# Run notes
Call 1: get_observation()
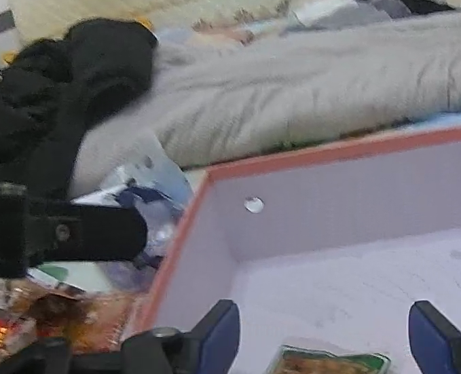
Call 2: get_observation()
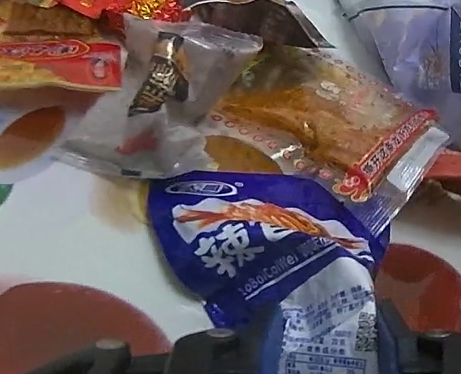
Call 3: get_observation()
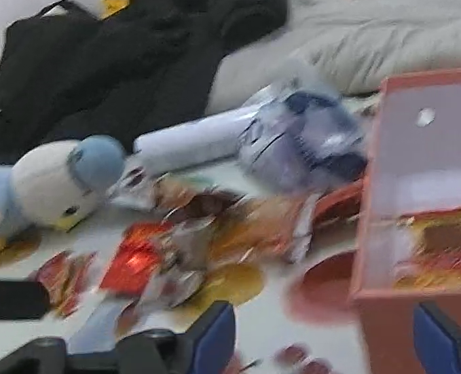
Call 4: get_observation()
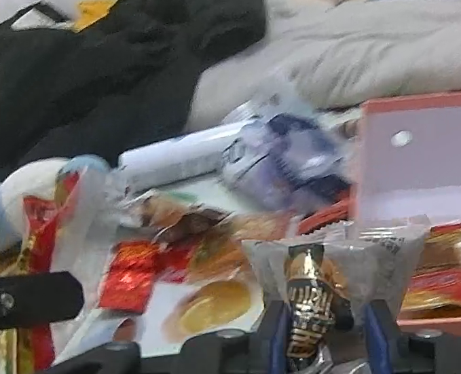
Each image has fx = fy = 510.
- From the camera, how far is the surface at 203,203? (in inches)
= 25.4
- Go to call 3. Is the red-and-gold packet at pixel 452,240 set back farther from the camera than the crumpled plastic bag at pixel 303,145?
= no
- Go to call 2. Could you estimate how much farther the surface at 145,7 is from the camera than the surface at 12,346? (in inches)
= 4.6
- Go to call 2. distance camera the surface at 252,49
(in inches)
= 9.7
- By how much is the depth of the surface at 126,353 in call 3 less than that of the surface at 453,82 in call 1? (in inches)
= 24.6
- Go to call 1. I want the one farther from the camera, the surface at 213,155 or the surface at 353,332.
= surface at 213,155
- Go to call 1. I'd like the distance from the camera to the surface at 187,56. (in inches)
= 41.6
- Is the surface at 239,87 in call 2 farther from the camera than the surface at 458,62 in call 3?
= no
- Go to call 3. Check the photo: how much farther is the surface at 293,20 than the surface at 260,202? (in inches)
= 13.4
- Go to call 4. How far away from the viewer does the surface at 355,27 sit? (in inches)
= 36.1
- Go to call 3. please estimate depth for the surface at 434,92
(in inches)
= 18.9
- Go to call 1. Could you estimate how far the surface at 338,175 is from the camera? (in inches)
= 19.0
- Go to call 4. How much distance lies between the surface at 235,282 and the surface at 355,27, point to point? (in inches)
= 24.6
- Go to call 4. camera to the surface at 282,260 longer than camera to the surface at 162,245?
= no
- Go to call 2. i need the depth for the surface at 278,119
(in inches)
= 10.3
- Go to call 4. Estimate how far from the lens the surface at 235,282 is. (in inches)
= 19.8
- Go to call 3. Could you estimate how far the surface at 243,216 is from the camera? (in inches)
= 21.0
